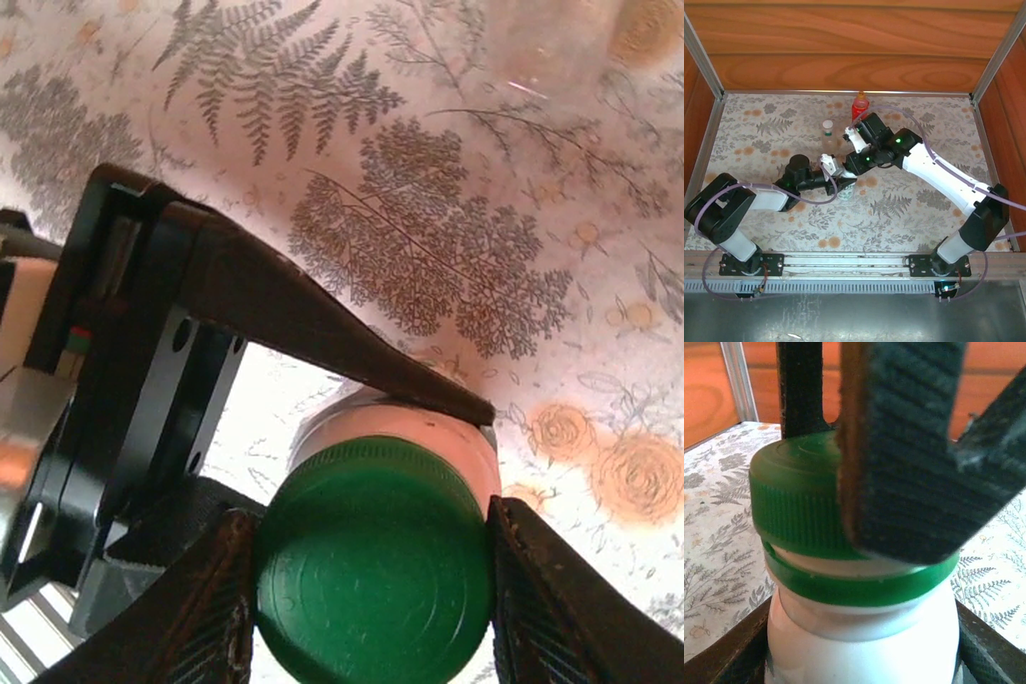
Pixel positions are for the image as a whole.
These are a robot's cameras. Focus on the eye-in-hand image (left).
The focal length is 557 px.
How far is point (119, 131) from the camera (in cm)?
34.0
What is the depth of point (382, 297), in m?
0.295
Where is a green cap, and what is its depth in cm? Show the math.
Location: (378, 564)
Edges: (255, 560), (489, 560)
Span in the image = 489 − 255 = 234 px
Real span ≈ 3.8 cm
Distance = focal length × real span ÷ span in the image = 557 × 3.8 ÷ 234 = 9.0 cm
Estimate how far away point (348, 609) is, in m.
0.087
